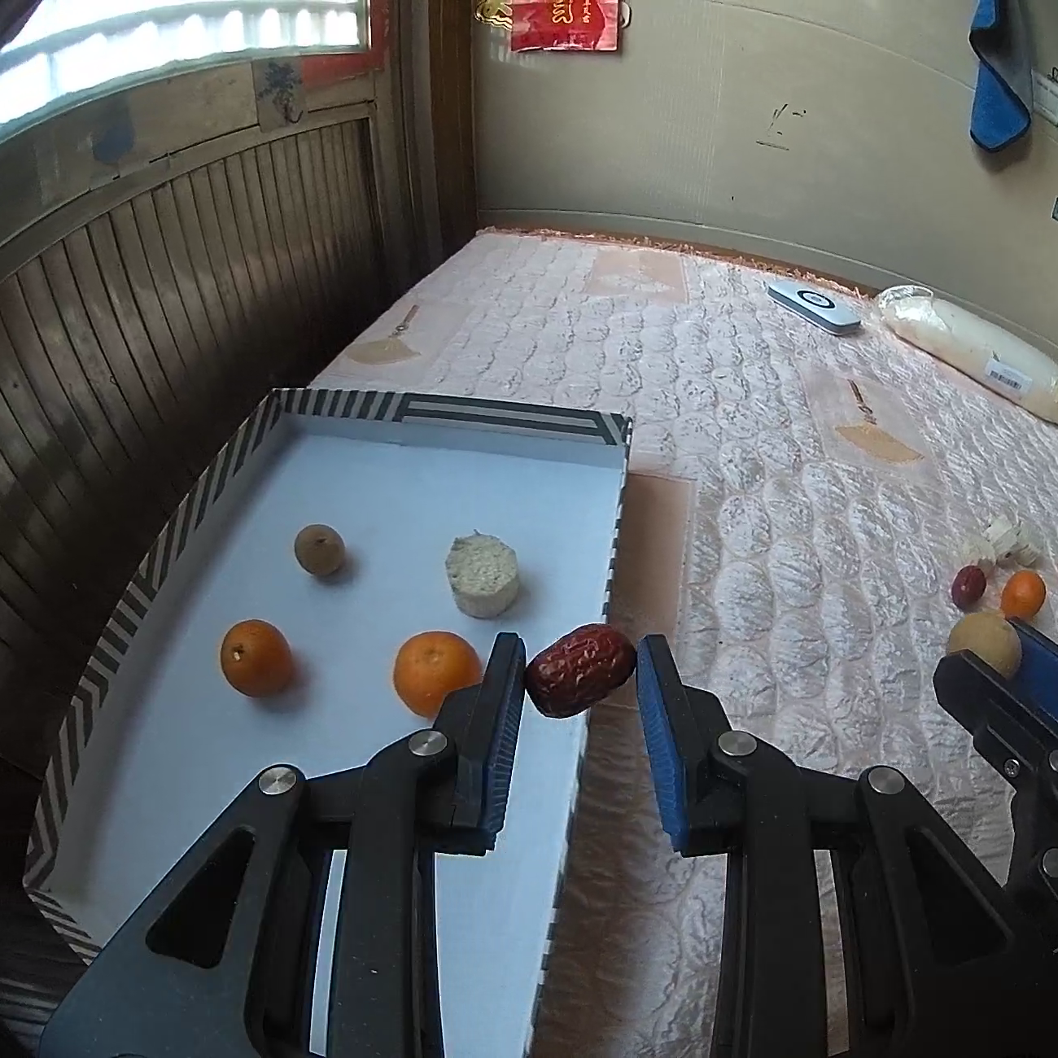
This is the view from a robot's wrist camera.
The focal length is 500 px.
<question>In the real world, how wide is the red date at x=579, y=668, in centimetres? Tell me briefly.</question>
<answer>Probably around 1.8 cm.</answer>
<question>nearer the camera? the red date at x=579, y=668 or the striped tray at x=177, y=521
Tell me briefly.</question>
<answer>It's the red date.</answer>
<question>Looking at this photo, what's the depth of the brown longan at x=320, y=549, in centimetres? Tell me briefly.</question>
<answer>Approximately 21.0 cm.</answer>
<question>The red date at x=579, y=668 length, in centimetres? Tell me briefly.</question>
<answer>Somewhere around 2.8 cm.</answer>
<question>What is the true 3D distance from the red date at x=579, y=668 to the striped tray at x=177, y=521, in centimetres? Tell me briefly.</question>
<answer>22.7 cm or so.</answer>
